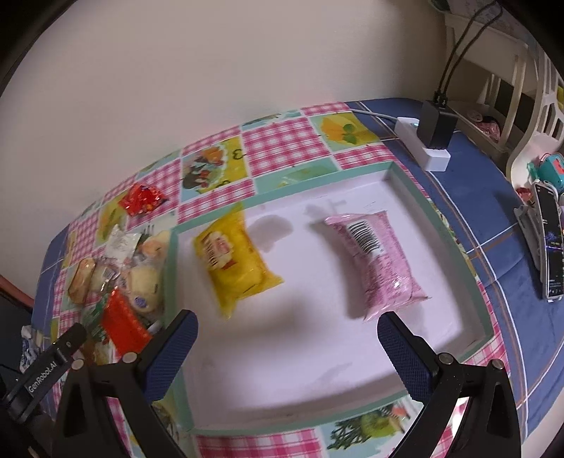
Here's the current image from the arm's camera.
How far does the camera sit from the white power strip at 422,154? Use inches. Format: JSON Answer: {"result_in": 10}
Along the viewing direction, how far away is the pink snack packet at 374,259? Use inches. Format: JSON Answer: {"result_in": 7}
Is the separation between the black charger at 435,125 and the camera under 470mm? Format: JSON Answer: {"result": true}
